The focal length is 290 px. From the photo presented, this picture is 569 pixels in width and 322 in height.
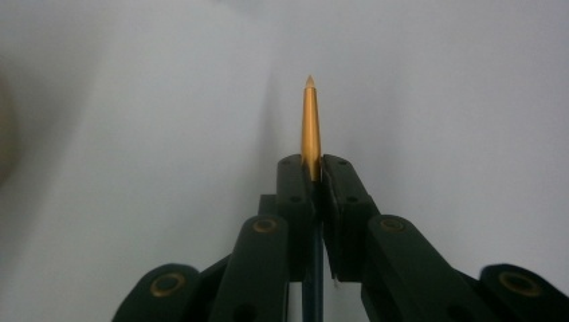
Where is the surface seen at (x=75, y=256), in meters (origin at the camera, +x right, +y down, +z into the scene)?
(-0.075, 0.034, 0.103)

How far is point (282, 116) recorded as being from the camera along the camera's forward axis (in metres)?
0.129

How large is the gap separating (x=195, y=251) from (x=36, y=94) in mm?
85

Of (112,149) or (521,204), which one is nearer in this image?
(112,149)

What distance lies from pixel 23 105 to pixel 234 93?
79 millimetres

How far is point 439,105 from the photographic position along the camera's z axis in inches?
5.80

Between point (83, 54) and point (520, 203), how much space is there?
0.698 ft

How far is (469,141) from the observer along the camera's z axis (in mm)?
147

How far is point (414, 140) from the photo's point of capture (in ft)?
0.460

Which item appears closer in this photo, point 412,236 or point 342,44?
point 412,236

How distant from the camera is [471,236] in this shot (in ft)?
0.449

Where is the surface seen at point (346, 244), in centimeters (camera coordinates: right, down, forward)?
(1.6, 2.2, 7.6)

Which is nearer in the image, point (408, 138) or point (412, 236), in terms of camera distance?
point (412, 236)

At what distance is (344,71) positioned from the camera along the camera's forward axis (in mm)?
140

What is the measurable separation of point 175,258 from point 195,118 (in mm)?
56

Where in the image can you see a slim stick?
[309, 121]

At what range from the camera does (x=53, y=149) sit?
0.108m

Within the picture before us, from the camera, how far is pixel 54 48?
11.5 cm
